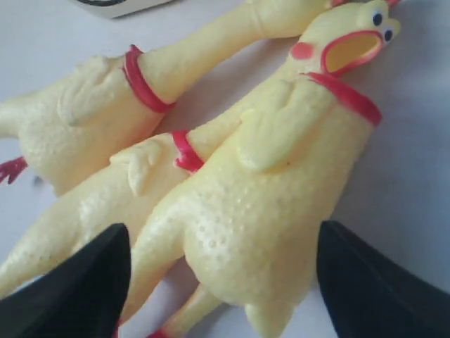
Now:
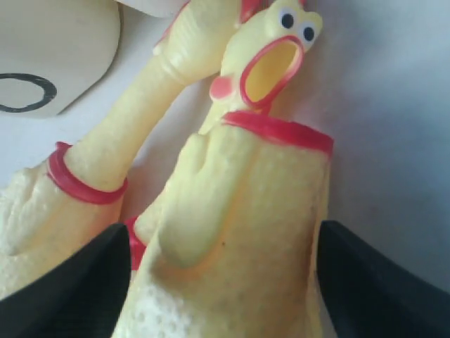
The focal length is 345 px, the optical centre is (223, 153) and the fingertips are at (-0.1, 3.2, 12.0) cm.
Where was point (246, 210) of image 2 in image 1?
[312, 147]
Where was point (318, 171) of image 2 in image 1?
[367, 138]
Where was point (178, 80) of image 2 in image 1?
[259, 31]
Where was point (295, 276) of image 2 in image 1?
[332, 202]
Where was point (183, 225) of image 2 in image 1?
[262, 141]
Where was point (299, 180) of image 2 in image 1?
[354, 139]
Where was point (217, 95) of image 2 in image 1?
[296, 56]
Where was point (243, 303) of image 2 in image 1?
[293, 205]
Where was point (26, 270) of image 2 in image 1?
[76, 142]
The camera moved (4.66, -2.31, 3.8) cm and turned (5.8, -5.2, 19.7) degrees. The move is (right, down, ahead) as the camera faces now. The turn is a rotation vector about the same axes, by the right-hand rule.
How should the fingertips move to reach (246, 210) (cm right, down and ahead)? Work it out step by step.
Same point in image 1: (312, 147)
Lens distortion: small
Corrected for the turn = (312, 147) rotated by (-5.8, 5.2, -19.7) degrees = (344, 146)
Shift in x = 344 - 246 = 98 px
Pixels from centre = 344 - 223 = 121 px
Depth = (focal length * move right - pixels from centre * move ahead) / shift = (345 * 4.66 - 121 * 3.8) / 98 = (1607.7 - 459.8) / 98 = 1147.9 / 98 = 11.7 cm
Right of the camera = (x - centre x) * depth / focal length = (246 - 223) * 11.7 / 345 = 0.8 cm
Down from the camera = (y - centre y) * depth / focal length = (210 - 153) * 11.7 / 345 = 1.9 cm
From the fingertips = (right, down, depth) - fingertips = (0.8, 1.9, 11.7) - (-0.1, 3.2, 12.0) = (0.9, -1.3, -0.3) cm
Between the fingers? maybe
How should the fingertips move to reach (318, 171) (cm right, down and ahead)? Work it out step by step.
Same point in image 1: (367, 138)
Lens distortion: small
Corrected for the turn = (367, 138) rotated by (-5.8, 5.2, -19.7) degrees = (395, 118)
Shift in x = 395 - 318 = 77 px
Pixels from centre = 395 - 223 = 172 px
Depth = (focal length * move right - pixels from centre * move ahead) / shift = (345 * 4.66 - 172 * 3.8) / 77 = (1607.7 - 653.6) / 77 = 954.1 / 77 = 12.4 cm
Right of the camera = (x - centre x) * depth / focal length = (318 - 223) * 12.4 / 345 = 3.4 cm
Down from the camera = (y - centre y) * depth / focal length = (171 - 153) * 12.4 / 345 = 0.6 cm
From the fingertips = (right, down, depth) - fingertips = (3.4, 0.6, 12.4) - (-0.1, 3.2, 12.0) = (3.5, -2.6, 0.4) cm
Between the fingers? no
